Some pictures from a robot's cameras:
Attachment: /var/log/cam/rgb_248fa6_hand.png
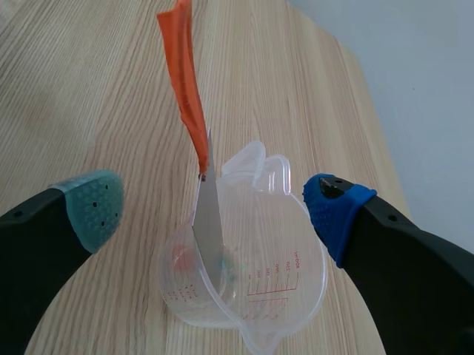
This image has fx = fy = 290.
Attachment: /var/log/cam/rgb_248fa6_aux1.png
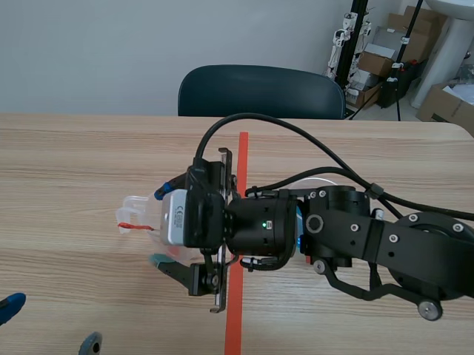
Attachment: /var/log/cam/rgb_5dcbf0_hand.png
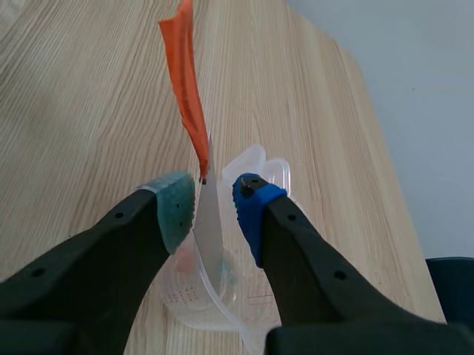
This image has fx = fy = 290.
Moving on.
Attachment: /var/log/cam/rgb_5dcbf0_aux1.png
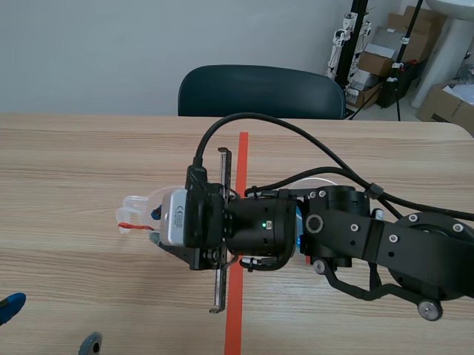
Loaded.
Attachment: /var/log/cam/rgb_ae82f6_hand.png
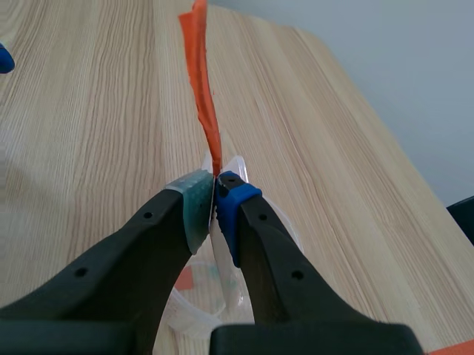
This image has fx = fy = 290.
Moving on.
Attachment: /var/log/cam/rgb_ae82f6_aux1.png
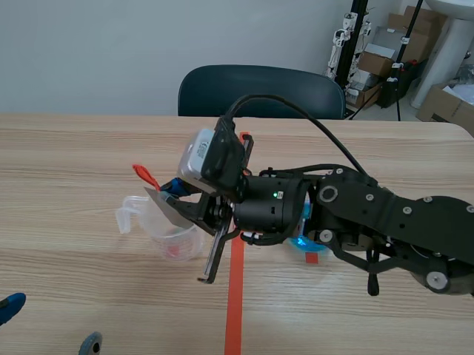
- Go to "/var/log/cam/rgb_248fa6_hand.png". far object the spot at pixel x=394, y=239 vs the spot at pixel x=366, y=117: The spot at pixel x=366, y=117
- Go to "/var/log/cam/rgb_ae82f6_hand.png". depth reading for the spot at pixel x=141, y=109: 341 mm
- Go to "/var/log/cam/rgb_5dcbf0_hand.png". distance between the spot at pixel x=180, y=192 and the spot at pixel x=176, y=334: 134 mm
